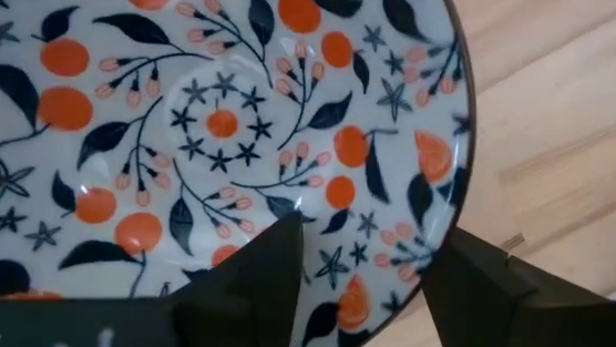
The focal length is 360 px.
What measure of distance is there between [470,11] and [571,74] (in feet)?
0.151

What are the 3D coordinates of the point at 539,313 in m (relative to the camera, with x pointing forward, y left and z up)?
(0.051, -0.034, -0.021)

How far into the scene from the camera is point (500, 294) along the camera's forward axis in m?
0.060

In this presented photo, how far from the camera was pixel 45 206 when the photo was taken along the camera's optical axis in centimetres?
11.3

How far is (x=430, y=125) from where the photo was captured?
8.4 cm

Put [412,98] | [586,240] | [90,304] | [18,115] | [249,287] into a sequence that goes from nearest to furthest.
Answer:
1. [90,304]
2. [249,287]
3. [412,98]
4. [18,115]
5. [586,240]

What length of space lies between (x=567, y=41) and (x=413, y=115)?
0.272ft

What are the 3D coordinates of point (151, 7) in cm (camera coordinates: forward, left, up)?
(10.8, 4.7, 5.0)

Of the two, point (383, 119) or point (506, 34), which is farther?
point (506, 34)

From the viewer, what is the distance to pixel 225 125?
0.118 meters

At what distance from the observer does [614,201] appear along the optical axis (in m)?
0.139

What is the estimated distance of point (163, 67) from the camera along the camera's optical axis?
0.114m

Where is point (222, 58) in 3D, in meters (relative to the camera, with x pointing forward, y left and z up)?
(0.113, 0.027, 0.036)

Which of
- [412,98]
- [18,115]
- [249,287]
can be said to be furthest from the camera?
[18,115]

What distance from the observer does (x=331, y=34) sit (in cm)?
9.9

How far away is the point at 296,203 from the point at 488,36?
8.8 cm

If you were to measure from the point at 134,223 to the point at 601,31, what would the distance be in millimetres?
175

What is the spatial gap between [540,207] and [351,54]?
102 mm

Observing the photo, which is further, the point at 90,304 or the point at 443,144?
the point at 443,144

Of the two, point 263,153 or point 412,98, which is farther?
point 263,153

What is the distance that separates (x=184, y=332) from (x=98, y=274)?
0.096m

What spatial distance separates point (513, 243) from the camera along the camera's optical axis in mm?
143

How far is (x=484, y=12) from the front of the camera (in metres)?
0.119
